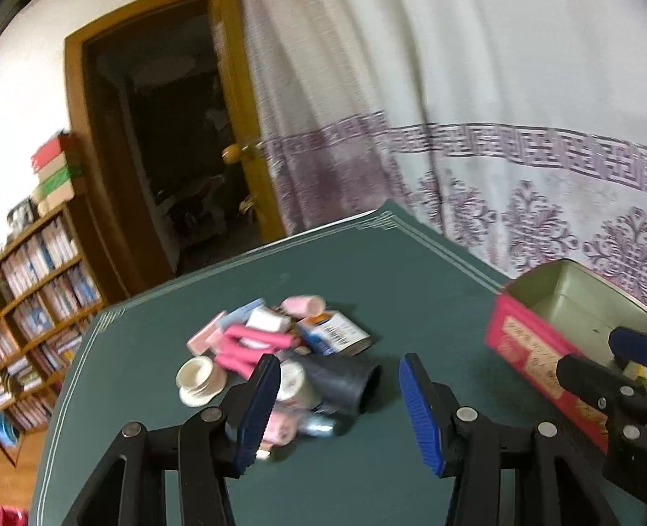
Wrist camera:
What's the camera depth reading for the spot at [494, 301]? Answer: 31.5 centimeters
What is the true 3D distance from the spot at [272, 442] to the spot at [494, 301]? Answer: 30.7 centimeters
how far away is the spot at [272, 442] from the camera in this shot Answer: 20.3 centimeters
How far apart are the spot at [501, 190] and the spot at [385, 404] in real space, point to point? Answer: 32.0 centimeters
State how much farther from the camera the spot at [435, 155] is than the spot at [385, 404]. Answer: 19.9 centimeters
